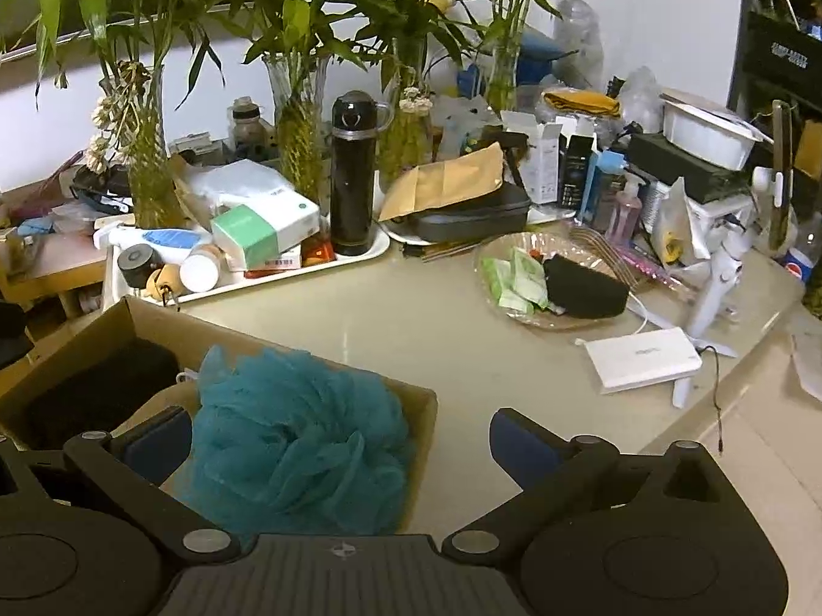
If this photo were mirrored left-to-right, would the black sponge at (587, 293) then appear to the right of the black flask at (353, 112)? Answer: no
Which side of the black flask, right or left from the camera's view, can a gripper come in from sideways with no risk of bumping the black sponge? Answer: left
